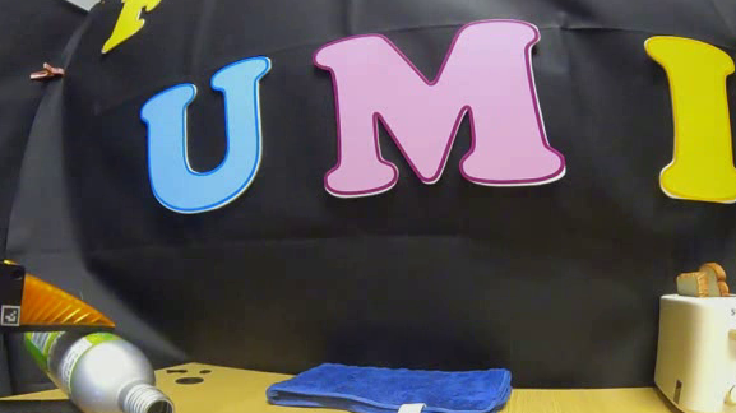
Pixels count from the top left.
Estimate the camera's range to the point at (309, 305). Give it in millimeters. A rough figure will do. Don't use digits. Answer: seven hundred fifteen millimetres
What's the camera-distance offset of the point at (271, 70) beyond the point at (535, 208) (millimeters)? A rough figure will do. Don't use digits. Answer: two hundred thirty-six millimetres
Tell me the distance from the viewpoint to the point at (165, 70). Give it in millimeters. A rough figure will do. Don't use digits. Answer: nine hundred fifty-one millimetres
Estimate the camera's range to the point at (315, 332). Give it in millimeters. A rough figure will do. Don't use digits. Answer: seven hundred eight millimetres
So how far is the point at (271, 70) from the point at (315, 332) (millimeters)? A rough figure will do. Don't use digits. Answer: six hundred millimetres
